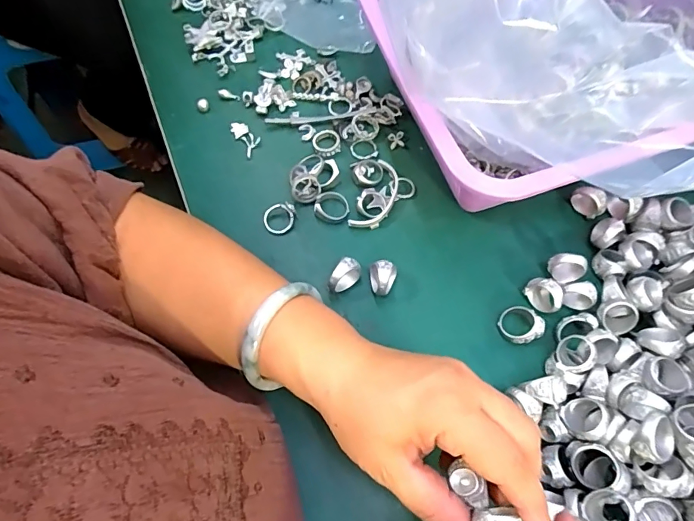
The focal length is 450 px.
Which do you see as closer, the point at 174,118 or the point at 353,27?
the point at 174,118

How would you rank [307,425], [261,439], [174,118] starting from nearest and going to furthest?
1. [261,439]
2. [307,425]
3. [174,118]

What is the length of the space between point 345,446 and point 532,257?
0.702 ft

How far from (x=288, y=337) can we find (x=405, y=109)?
0.803ft

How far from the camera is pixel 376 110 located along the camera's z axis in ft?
1.282

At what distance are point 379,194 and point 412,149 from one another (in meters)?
0.058

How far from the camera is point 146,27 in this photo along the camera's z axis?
425 millimetres

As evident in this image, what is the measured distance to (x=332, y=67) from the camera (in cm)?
41.1

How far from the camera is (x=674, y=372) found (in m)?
0.290

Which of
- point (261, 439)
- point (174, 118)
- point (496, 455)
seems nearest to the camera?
point (496, 455)

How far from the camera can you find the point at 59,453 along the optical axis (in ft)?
0.508

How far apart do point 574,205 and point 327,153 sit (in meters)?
0.205

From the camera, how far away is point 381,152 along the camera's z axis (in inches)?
14.86

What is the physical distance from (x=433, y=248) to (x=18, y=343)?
268mm

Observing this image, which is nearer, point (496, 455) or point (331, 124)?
point (496, 455)

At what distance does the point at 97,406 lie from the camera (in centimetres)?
17.5

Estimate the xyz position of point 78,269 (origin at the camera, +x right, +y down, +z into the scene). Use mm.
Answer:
(-140, 5, 231)

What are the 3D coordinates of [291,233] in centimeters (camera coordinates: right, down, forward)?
(-4.3, -2.1, 34.9)

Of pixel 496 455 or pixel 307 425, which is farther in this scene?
pixel 307 425

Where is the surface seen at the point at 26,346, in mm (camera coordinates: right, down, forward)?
(-122, 33, 169)

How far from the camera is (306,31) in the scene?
0.426 m

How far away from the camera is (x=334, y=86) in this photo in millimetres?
403

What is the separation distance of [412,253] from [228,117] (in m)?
0.198
